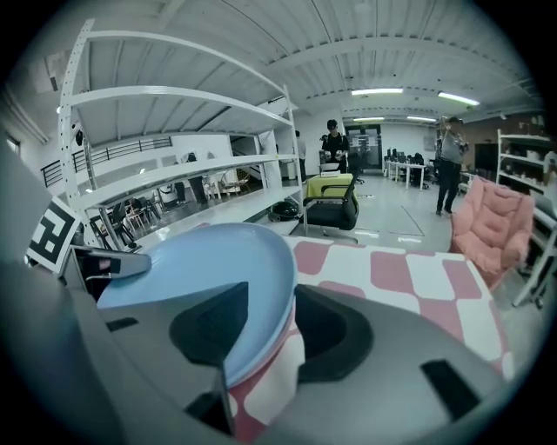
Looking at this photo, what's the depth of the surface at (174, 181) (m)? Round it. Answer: The surface at (174, 181) sits about 0.95 metres away.
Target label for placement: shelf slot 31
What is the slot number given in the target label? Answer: Slot 31.
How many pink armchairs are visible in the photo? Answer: There is one pink armchair visible.
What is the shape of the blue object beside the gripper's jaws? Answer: The blue object is round.
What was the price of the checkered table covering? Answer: The photo cannot show its price.
